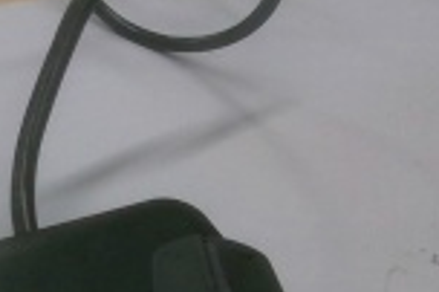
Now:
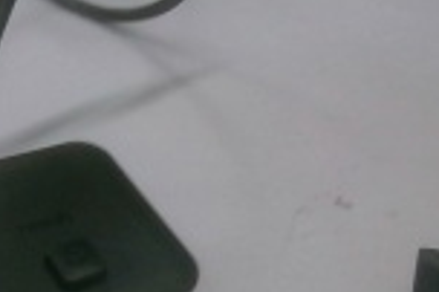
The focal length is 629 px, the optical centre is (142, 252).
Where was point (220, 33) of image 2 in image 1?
[290, 65]
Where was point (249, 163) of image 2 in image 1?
[331, 213]
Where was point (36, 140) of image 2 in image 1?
[95, 183]
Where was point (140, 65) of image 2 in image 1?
[205, 99]
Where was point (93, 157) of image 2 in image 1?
[184, 220]
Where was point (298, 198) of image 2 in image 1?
[389, 255]
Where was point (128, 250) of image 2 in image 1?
out of view
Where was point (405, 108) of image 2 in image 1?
out of view
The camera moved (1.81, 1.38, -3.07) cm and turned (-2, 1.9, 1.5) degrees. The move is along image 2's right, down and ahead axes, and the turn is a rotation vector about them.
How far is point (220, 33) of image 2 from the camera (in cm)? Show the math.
Same point in image 1: (290, 65)
Lens distortion: small
Without the rotation = (290, 65) rotated by (2, -1.9, -1.5) degrees = (264, 39)
Shift in x = 264 - 220 = 44 px
Pixels from centre = 264 - 142 = 122 px
Depth = (focal length * move right - pixels from centre * move ahead) / shift = (629 * 1.81 - 122 * (-3.07)) / 44 = (1138.49 - (-374.54)) / 44 = 1513.03 / 44 = 34.4 cm
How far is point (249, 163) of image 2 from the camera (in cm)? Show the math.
Same point in image 1: (331, 213)
Lens distortion: small
Without the rotation = (331, 213) rotated by (2, -1.9, -1.5) degrees = (308, 187)
Shift in x = 308 - 249 = 59 px
Pixels from centre = 308 - 142 = 166 px
Depth = (focal length * move right - pixels from centre * move ahead) / shift = (629 * 1.81 - 166 * (-3.07)) / 59 = (1138.49 - (-509.62)) / 59 = 1648.11 / 59 = 27.9 cm
